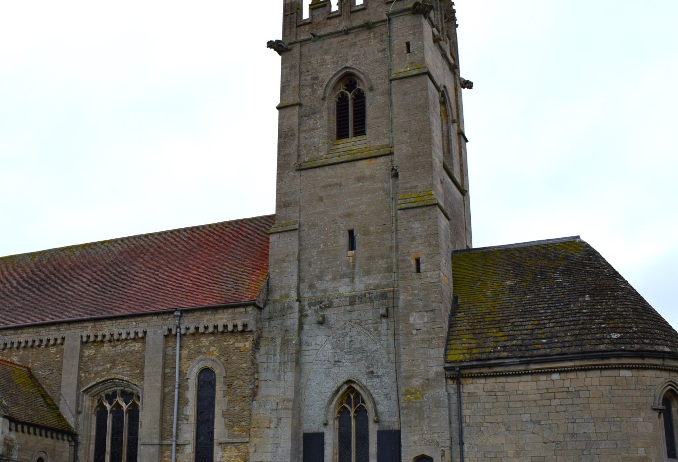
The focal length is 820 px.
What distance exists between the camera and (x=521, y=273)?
27427 millimetres

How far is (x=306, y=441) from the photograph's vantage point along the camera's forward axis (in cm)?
2611

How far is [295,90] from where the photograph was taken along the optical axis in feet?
102

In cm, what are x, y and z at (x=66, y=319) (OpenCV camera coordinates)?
(-1026, 331, 3046)

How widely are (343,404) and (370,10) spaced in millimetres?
14592

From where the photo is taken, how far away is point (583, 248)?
28.0 metres

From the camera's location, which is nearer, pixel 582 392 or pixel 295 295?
pixel 582 392

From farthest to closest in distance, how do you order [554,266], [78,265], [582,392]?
[78,265] > [554,266] > [582,392]

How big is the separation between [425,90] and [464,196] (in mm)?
5946

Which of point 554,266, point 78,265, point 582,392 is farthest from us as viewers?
point 78,265

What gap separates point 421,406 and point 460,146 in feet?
42.0

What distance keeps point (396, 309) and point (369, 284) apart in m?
1.34

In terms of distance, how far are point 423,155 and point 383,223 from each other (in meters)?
2.69

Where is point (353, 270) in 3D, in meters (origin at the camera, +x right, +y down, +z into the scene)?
(0.49, 1.32, 27.50)

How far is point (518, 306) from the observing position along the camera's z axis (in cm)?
2582

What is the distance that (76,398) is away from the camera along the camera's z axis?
1159 inches

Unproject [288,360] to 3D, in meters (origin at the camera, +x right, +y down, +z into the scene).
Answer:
(-1.67, 4.22, 26.87)

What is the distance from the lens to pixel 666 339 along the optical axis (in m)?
23.6

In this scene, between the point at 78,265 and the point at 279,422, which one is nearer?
the point at 279,422

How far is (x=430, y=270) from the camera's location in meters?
26.1

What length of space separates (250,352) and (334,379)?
9.87ft

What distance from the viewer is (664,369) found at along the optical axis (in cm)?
2311

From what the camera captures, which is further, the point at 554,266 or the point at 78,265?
the point at 78,265
